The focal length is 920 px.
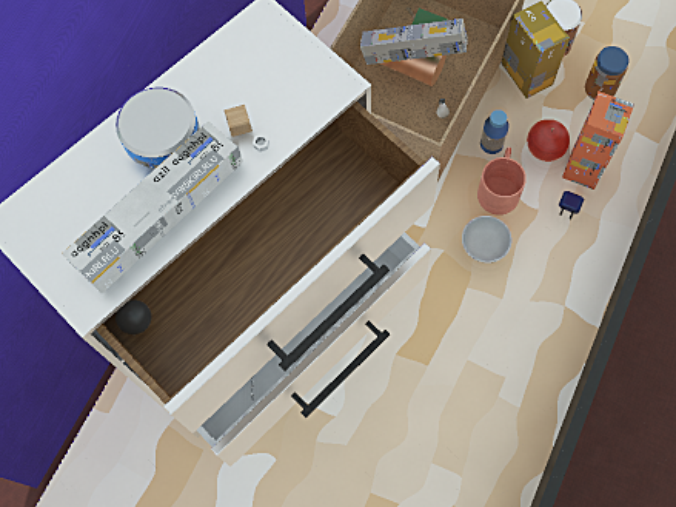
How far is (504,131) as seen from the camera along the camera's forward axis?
1656 millimetres

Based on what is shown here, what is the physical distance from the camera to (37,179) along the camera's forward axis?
3.321 feet

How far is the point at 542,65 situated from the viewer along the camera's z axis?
1.664m

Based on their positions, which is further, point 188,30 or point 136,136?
point 188,30

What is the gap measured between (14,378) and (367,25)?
1012 millimetres

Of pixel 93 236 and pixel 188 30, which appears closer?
pixel 93 236

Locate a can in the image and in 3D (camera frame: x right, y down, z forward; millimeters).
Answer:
(154, 125), at (-196, -137, 991)

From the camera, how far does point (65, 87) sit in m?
1.635

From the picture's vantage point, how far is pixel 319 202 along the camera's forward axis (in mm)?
1129

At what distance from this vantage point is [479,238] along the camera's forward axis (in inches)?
65.58

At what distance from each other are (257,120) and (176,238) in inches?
6.34

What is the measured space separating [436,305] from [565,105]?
0.483 meters

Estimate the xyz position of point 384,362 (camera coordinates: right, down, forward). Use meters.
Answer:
(0.081, 0.190, 1.598)

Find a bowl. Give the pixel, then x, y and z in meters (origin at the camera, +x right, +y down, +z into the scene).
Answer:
(487, 239), at (0.273, -0.025, 1.664)

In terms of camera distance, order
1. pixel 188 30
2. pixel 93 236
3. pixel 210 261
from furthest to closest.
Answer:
pixel 188 30 → pixel 210 261 → pixel 93 236

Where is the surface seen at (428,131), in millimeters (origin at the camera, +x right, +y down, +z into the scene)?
(174, -233, 1745)

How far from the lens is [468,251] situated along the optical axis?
5.402ft

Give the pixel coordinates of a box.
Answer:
(535, 50)

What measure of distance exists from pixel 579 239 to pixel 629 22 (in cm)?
49.2

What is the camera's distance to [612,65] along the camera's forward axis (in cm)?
165.6
